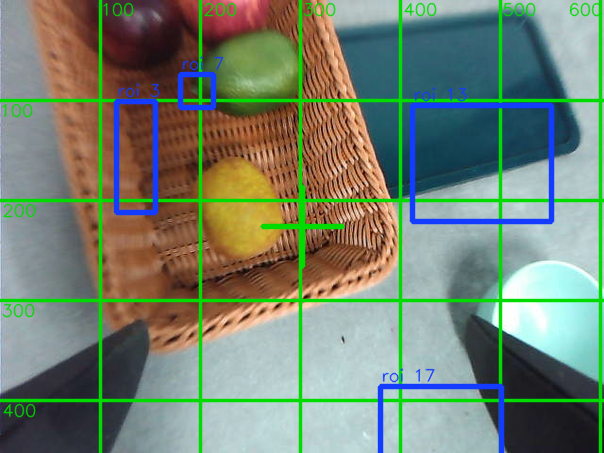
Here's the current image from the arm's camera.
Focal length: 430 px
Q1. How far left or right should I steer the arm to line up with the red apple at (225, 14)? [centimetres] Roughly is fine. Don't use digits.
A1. six centimetres to the left

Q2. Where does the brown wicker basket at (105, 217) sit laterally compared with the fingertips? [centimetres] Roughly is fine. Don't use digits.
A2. twelve centimetres to the left

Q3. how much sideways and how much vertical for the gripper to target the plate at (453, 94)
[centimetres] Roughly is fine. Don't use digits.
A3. fourteen centimetres to the right and five centimetres up

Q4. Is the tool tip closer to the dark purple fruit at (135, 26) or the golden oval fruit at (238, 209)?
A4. the golden oval fruit

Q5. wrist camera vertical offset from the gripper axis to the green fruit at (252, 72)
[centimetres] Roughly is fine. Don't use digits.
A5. seven centimetres up

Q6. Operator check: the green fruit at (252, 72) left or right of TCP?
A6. left

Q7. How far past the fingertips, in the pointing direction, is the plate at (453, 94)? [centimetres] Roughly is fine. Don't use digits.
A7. thirty-three centimetres

